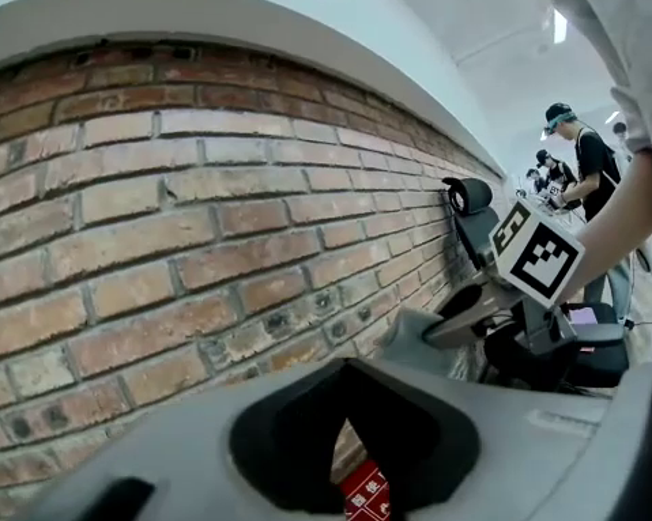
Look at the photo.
[request] is the surface at (x=462, y=267) further away than 0.34 m from cam
[reply] yes
[request] Which is closer to where the photo was taken from, the surface at (x=298, y=236) or the surface at (x=399, y=355)? Reply in plain English.
[reply] Looks like the surface at (x=399, y=355).
[request] please estimate depth for the surface at (x=512, y=176)
No need to be exact. Reply in plain English.
[reply] Its depth is about 2.56 m.
[request] Tell me the depth offset from the surface at (x=301, y=313) to the surface at (x=473, y=150). No need to be exact. Reply in plain English.
[reply] About 0.83 m further away.
[request] Let me know the depth of the surface at (x=234, y=99). No need to be exact. Reply in plain English.
[reply] About 0.31 m.
[request] need distance the surface at (x=301, y=313) to the surface at (x=473, y=150)
No need to be exact. Reply in plain English.
[reply] Around 1.63 m, point to point.
[request] what is distance between the surface at (x=462, y=267) and the surface at (x=399, y=355)
No need to be exact. Reply in plain English.
[reply] Roughly 0.78 m.
